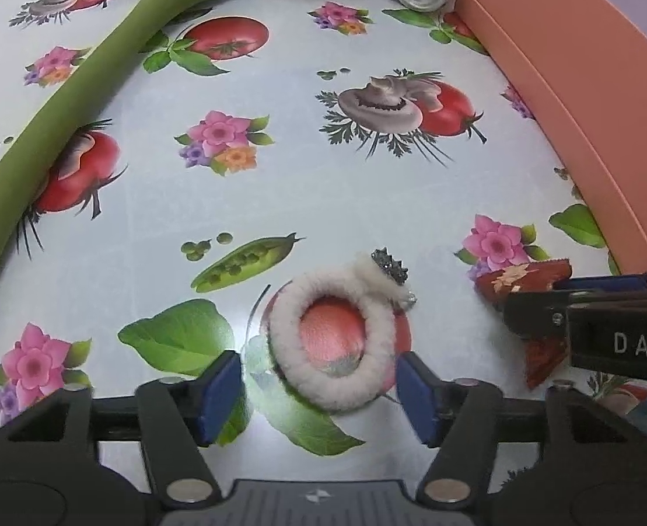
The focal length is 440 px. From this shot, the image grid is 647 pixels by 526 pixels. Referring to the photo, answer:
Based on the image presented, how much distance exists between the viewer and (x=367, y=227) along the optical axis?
0.23m

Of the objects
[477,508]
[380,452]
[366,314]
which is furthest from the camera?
[366,314]

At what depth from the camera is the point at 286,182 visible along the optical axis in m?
0.24

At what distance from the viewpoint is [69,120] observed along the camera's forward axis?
23.1 cm

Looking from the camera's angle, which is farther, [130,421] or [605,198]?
[605,198]

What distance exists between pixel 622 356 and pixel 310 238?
6.28 inches

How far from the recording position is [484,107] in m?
0.30

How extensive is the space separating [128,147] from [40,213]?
0.07 metres

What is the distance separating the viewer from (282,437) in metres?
0.17

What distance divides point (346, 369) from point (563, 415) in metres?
0.12

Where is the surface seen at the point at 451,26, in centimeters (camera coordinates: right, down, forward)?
(12.7, -23.4, 37.5)

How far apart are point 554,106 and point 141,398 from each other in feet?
1.06

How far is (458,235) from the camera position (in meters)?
0.24

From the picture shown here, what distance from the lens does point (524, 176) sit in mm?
271

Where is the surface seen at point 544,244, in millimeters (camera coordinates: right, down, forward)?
(134, -11, 242)

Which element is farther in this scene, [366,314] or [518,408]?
[366,314]

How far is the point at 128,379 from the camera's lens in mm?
177

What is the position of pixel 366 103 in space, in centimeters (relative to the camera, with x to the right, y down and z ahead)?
(3.0, -11.0, 28.8)

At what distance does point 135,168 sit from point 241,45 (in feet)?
0.48

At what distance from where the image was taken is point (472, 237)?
9.39 inches

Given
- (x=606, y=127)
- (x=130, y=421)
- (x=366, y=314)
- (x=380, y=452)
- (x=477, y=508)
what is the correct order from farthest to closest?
(x=606, y=127) → (x=366, y=314) → (x=380, y=452) → (x=130, y=421) → (x=477, y=508)

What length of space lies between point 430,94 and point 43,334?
0.30m

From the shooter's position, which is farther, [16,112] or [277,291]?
[16,112]
